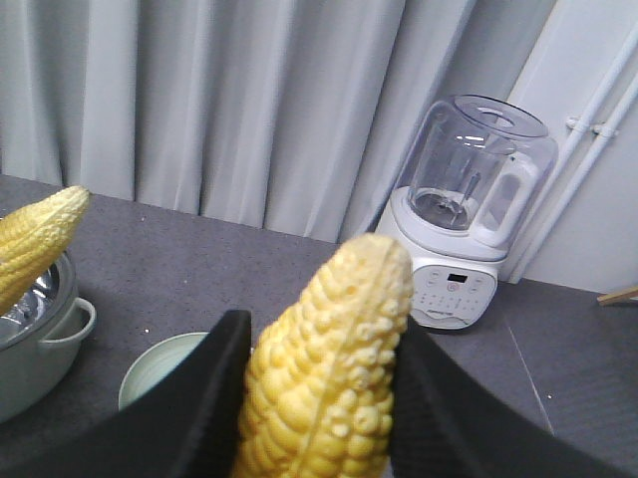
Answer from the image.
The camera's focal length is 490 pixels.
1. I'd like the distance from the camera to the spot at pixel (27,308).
about 64.3 centimetres
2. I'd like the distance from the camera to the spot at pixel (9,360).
about 51.3 centimetres
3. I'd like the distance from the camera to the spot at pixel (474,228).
about 79.7 centimetres
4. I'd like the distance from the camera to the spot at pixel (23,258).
about 32.5 centimetres
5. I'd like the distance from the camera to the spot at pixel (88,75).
about 81.6 centimetres
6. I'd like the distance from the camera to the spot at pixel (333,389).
about 9.4 centimetres
